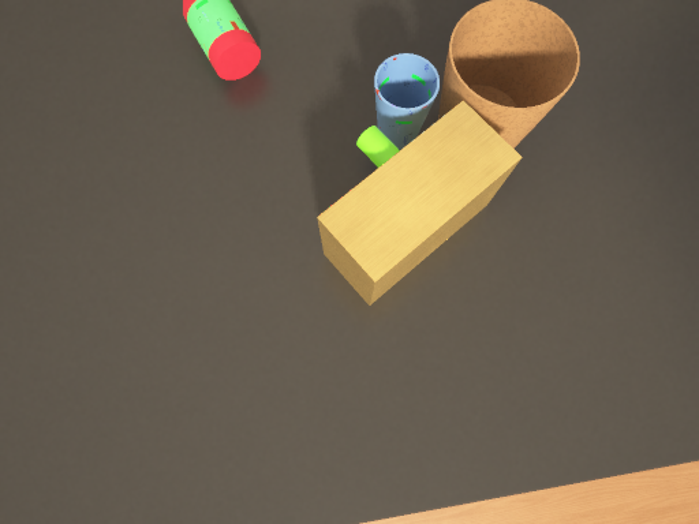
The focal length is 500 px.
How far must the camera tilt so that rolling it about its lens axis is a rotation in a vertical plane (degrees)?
75 deg.

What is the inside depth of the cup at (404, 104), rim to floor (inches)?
2.9 in.

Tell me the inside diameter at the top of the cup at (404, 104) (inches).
1.8 in.

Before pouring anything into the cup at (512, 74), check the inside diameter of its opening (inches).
3.5 in.

